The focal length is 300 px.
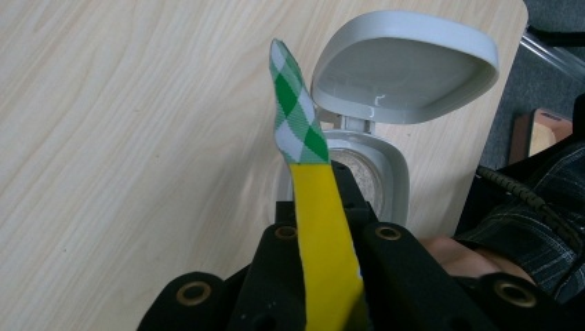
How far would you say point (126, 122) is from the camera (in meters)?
0.26

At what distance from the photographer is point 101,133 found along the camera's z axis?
25.0 centimetres

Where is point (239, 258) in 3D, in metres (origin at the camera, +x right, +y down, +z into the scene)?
(-0.046, 0.080, 0.257)

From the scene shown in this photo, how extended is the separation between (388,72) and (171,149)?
0.625ft

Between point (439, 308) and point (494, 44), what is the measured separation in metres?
0.11

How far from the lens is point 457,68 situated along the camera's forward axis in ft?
0.45

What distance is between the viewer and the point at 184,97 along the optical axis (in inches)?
10.50

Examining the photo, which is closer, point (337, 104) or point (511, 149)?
point (337, 104)

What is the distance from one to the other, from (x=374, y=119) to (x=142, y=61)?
211 millimetres

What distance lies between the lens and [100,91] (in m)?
0.25

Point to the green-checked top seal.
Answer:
[294,109]

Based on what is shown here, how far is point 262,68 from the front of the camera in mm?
283

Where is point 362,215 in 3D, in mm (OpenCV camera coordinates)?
(20, 14, 86)

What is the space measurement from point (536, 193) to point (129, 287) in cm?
34.9

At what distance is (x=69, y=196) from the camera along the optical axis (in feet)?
0.79

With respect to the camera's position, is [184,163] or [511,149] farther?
[511,149]

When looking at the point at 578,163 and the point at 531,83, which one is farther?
the point at 531,83

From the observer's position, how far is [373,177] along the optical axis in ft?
0.67
